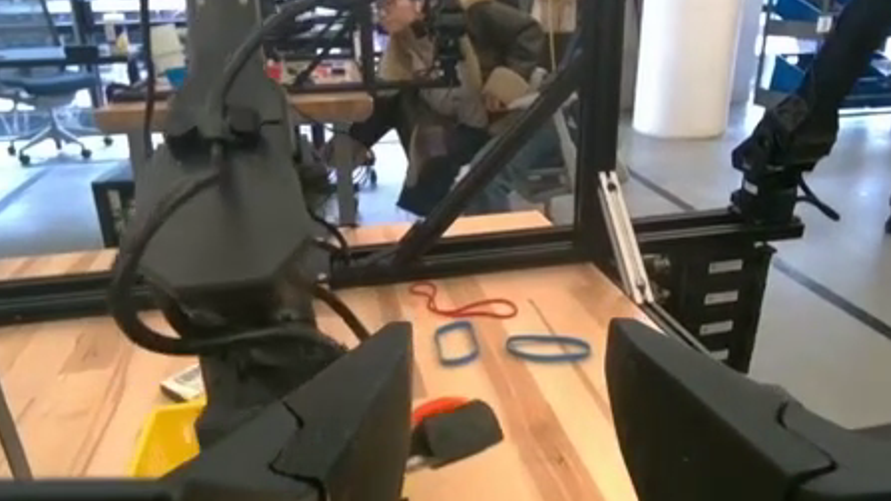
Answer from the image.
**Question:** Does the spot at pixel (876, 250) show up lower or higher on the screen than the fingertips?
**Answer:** Higher

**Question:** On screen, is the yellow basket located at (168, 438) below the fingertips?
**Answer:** Yes

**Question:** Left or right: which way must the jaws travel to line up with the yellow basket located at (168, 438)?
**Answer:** Left

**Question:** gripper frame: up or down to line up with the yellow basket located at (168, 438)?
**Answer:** Down

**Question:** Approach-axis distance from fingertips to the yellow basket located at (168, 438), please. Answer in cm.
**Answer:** About 24.1 centimetres

